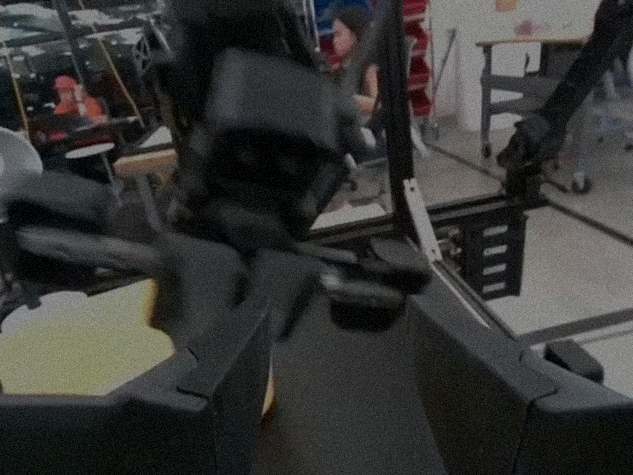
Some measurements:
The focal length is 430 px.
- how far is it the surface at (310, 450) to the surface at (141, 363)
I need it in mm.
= 266
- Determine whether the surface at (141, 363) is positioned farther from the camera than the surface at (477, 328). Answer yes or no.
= yes
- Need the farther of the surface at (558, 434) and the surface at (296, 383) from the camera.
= surface at (296, 383)
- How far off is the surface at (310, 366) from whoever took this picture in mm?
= 540
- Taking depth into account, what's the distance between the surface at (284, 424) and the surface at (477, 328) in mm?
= 424
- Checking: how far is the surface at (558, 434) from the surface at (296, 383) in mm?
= 489
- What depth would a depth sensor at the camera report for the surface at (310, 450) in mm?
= 424
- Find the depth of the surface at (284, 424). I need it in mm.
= 460
